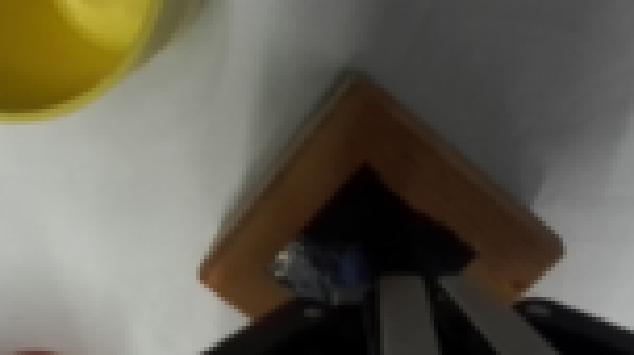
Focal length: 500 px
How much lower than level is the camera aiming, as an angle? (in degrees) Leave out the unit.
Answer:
75
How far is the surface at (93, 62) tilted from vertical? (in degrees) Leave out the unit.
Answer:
12
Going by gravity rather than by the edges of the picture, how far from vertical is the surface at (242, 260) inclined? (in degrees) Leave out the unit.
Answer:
89
